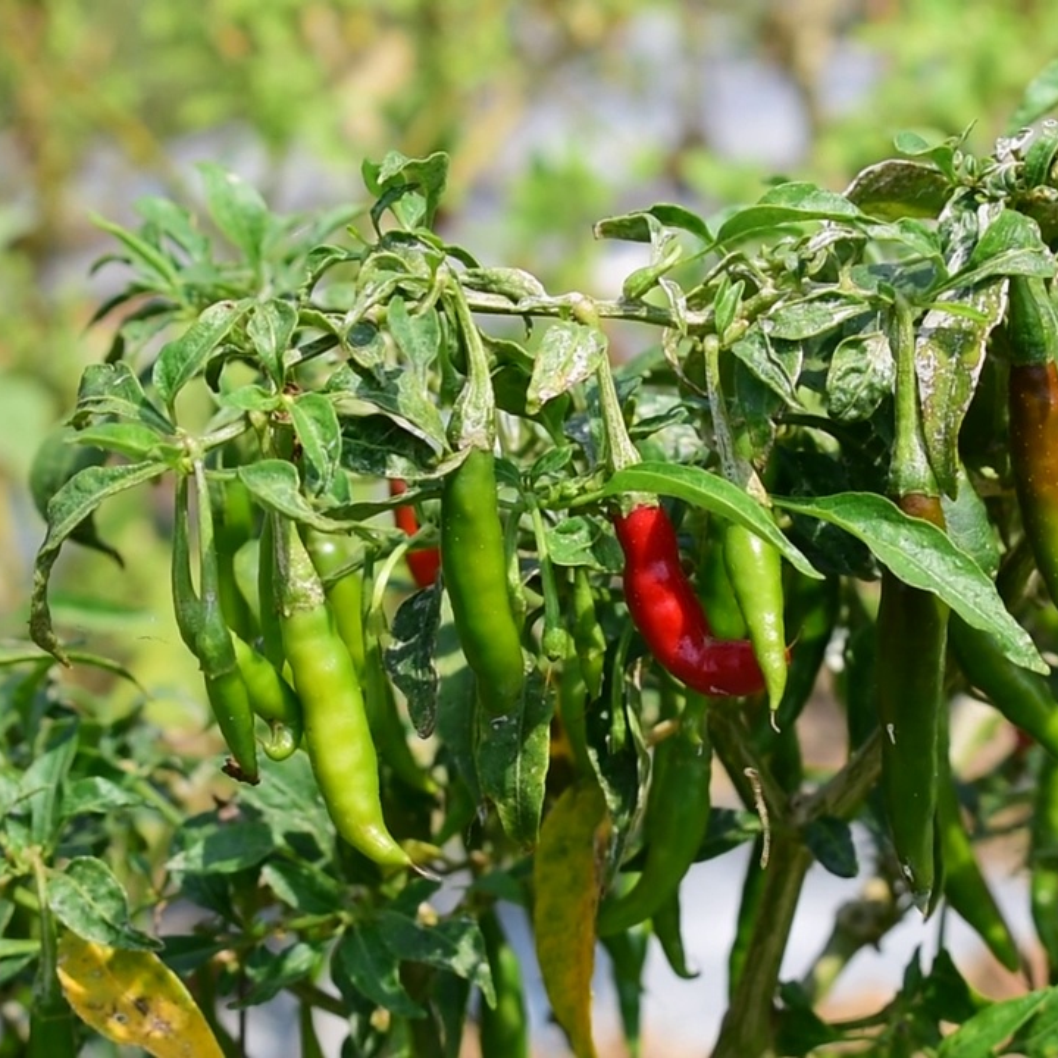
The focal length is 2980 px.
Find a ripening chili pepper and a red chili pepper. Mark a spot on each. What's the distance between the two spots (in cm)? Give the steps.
Ripening chili pepper: pixel (911, 711), depth ≈ 50.6 cm
Red chili pepper: pixel (678, 610), depth ≈ 48.5 cm
Gap across the image ≈ 4.3 cm
Depth gap = 50.6 − 48.5 = 2.1 cm
Total distance = √(gap across the image² + depth gap²) = √(4.3² + 2.1²) = 4.8 cm
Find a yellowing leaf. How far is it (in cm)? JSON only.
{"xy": [132, 999], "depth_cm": 54.1}
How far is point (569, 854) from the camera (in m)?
0.547
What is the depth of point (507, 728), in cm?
49.5
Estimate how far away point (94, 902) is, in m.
0.536
